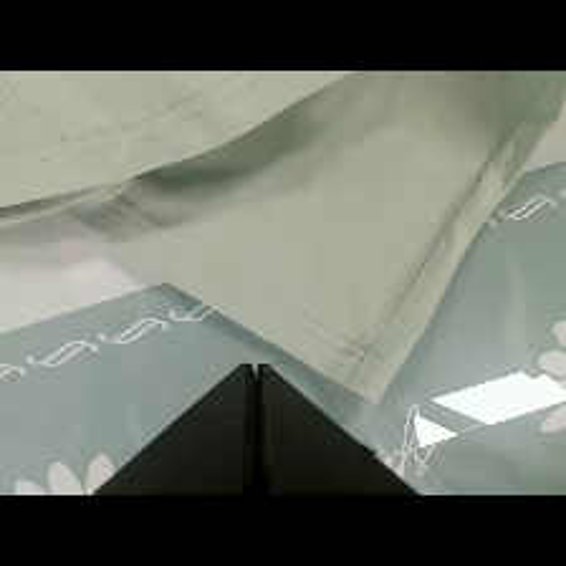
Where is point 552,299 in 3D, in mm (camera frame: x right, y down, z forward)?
(159, 4, 334)

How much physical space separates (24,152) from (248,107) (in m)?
0.10

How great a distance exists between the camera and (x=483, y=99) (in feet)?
0.97

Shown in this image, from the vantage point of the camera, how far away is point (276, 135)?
0.28 m

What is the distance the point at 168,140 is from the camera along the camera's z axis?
0.27 metres

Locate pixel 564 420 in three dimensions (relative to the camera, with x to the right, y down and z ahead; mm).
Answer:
(176, 75, 356)

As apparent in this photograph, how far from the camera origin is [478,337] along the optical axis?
1.085 feet

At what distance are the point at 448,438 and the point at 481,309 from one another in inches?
3.00

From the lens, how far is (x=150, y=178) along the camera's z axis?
27.4cm

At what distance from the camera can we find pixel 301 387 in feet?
1.04

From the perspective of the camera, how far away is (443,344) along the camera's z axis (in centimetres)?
32.8

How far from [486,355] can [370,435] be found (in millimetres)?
78

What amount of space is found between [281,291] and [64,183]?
0.371 ft

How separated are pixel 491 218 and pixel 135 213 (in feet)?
0.59

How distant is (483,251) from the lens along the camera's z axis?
31.8 centimetres

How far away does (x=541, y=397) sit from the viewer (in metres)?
0.35

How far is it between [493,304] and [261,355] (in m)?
0.13

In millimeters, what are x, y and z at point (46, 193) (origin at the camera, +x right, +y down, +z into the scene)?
(-94, -43, 262)
